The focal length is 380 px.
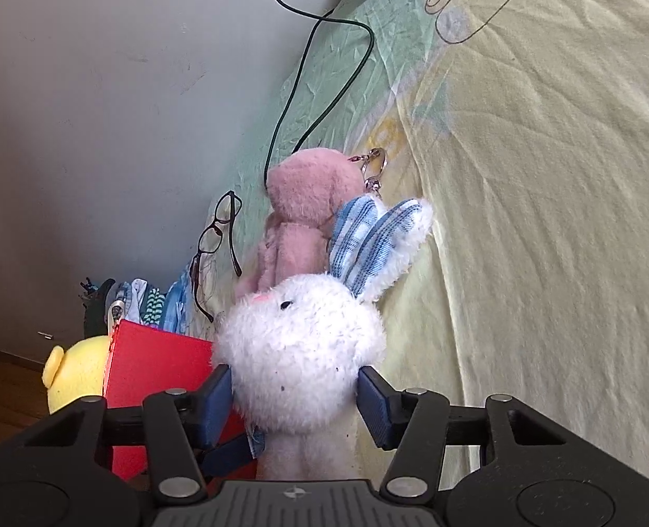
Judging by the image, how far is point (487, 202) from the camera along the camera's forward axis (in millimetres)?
163

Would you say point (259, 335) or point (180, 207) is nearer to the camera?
point (259, 335)

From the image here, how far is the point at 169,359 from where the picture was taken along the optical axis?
27.5cm

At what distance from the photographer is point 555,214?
0.426 ft

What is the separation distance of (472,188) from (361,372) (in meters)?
0.104

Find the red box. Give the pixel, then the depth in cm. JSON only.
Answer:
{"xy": [154, 362], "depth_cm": 26.7}

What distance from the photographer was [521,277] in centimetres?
13.8

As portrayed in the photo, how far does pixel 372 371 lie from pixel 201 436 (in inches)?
2.33

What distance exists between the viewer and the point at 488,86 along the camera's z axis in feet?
0.578

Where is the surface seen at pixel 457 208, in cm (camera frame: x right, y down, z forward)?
(6.4, -2.6, 18.0)

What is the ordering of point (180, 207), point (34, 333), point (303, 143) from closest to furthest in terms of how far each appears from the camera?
point (303, 143) → point (180, 207) → point (34, 333)

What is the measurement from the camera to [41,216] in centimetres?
78.8

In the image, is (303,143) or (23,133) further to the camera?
(23,133)

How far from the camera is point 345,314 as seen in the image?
12.7 centimetres

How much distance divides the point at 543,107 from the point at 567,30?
0.046m

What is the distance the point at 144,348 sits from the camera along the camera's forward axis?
0.876 ft

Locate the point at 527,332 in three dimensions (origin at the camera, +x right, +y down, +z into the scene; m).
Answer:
(0.075, 0.025, 0.128)

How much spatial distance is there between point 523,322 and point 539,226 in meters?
0.038
